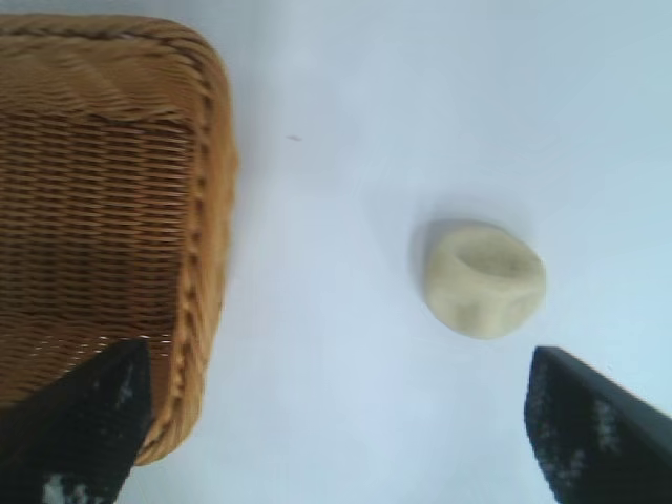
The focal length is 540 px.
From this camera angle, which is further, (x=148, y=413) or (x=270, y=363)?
(x=270, y=363)

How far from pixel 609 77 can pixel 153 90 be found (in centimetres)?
24.1

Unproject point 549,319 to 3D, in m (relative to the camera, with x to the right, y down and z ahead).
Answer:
(0.113, 0.042, 0.304)

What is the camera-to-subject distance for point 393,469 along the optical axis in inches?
12.66

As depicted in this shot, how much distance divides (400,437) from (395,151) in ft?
0.546

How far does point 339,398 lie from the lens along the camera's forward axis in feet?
1.052

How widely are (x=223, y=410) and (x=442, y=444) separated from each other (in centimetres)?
13.2

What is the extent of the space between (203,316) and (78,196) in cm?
12.3

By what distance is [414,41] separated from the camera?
29.9 cm

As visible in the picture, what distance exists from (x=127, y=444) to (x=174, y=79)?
7.65 inches

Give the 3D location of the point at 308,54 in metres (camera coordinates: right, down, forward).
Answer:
(-0.021, -0.106, 0.301)

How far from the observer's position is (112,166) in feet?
1.004

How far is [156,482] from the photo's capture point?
0.339 meters

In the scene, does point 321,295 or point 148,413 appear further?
point 321,295

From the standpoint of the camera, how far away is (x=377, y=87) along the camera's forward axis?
301 millimetres

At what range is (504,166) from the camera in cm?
30.0

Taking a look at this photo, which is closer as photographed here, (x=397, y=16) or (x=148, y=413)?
(x=148, y=413)

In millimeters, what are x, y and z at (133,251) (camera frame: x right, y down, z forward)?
(-122, 4, 311)

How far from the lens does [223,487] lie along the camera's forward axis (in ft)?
1.097

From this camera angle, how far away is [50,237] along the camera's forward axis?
1.036ft

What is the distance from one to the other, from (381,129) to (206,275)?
12.9cm
